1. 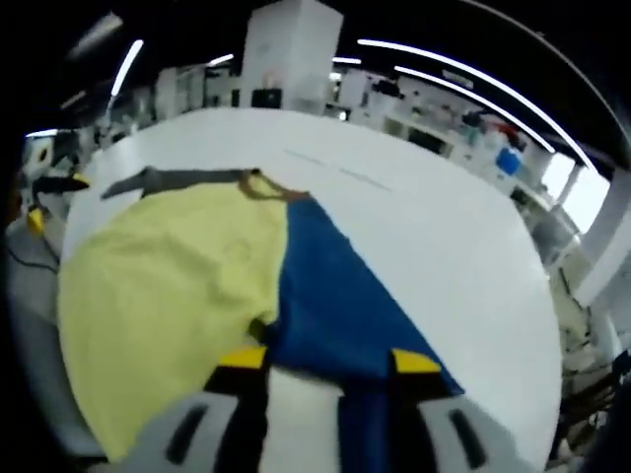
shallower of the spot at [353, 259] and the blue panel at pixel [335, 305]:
The blue panel at pixel [335, 305]
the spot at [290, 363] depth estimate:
0.142 m
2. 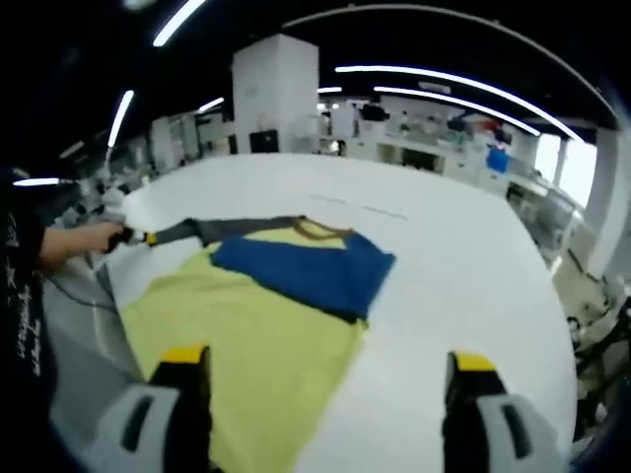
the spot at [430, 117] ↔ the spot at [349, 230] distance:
6.301 m
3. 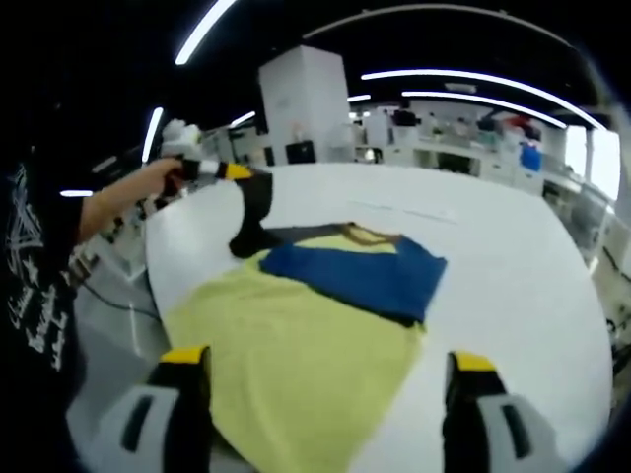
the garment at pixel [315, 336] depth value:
0.242 m
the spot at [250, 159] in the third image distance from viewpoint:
5.180 m
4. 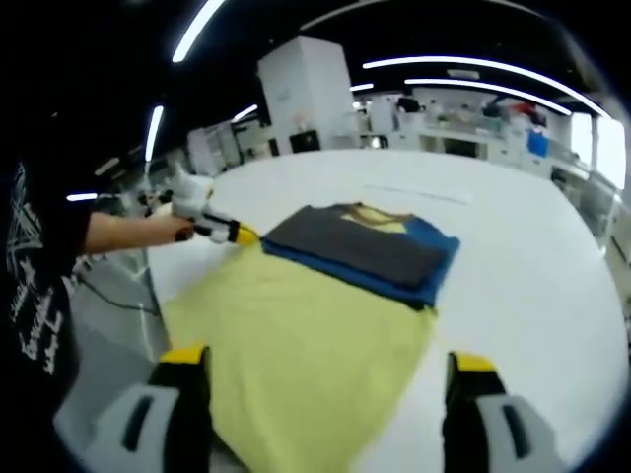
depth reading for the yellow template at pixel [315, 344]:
0.202 m
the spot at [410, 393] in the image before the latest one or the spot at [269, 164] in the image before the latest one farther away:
The spot at [269, 164] in the image before the latest one
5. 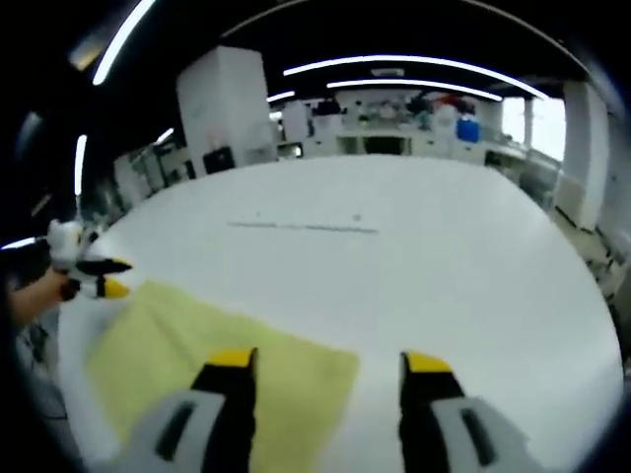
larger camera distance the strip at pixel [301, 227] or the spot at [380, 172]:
The spot at [380, 172]
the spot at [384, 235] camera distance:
0.291 m
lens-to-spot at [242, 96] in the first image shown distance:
2.281 m
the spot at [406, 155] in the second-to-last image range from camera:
0.857 m
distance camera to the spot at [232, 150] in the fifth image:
2.221 m
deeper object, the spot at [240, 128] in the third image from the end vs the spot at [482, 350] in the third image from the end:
The spot at [240, 128] in the third image from the end
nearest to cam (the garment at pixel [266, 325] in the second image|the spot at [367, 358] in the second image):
The spot at [367, 358] in the second image
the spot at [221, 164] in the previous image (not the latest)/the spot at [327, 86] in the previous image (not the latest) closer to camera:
The spot at [327, 86] in the previous image (not the latest)
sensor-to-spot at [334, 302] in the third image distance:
0.286 m
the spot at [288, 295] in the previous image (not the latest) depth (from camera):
0.269 m
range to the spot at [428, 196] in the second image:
0.624 m
